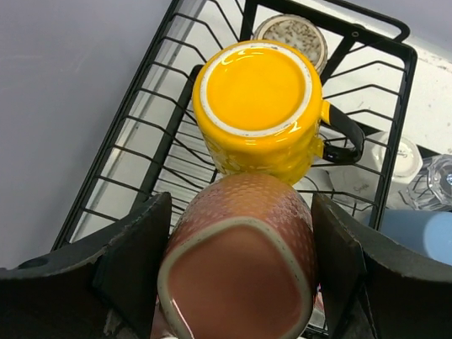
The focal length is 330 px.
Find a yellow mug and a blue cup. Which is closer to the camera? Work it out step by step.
Yellow mug: at (259, 105), depth ≈ 19.7 cm
Blue cup: at (441, 235), depth ≈ 33.4 cm
Comparison: 19.7 < 33.4
Closer: yellow mug
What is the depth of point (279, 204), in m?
0.122
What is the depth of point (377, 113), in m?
0.530
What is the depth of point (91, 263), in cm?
7.4
